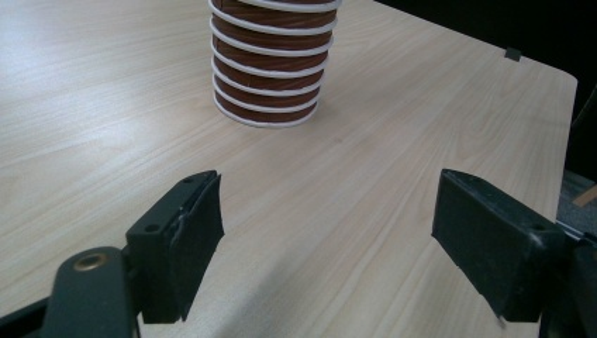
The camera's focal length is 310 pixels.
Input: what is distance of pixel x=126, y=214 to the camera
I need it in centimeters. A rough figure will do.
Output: In this image, the depth of pixel x=126, y=214 is roughly 16 cm.
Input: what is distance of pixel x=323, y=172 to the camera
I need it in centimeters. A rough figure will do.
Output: In this image, the depth of pixel x=323, y=172 is roughly 20 cm.
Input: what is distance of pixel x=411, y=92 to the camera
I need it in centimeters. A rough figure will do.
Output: In this image, the depth of pixel x=411, y=92 is roughly 31 cm.
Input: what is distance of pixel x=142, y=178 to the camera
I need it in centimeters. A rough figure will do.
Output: In this image, the depth of pixel x=142, y=178 is roughly 18 cm.
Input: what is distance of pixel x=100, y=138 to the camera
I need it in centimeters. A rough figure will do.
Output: In this image, the depth of pixel x=100, y=138 is roughly 20 cm.
